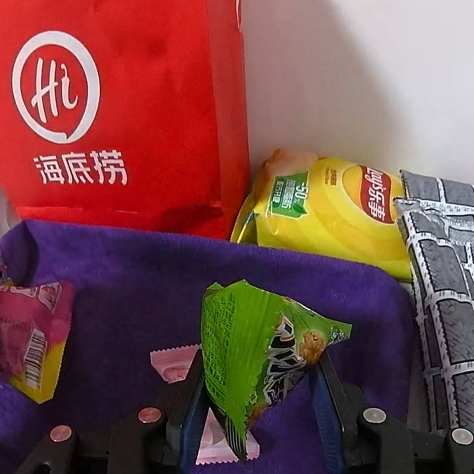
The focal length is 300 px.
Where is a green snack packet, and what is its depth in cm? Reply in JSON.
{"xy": [262, 340], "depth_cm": 7.7}
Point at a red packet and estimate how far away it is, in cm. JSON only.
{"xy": [99, 69], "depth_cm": 11.9}
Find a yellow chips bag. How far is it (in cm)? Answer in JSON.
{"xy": [308, 203], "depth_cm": 21.6}
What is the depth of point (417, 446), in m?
0.066
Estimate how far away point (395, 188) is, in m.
0.233
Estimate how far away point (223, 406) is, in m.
0.087
